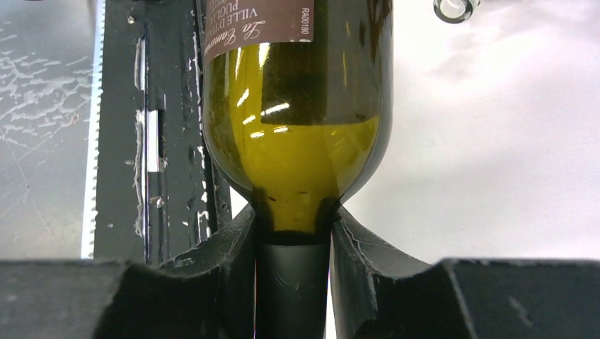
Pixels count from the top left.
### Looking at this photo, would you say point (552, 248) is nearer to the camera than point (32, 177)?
Yes

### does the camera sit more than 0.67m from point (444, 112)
No

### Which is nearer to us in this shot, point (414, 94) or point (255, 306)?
Point (255, 306)

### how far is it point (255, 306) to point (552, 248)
0.236m

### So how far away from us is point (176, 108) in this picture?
0.319m

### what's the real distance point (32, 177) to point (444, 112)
0.417m

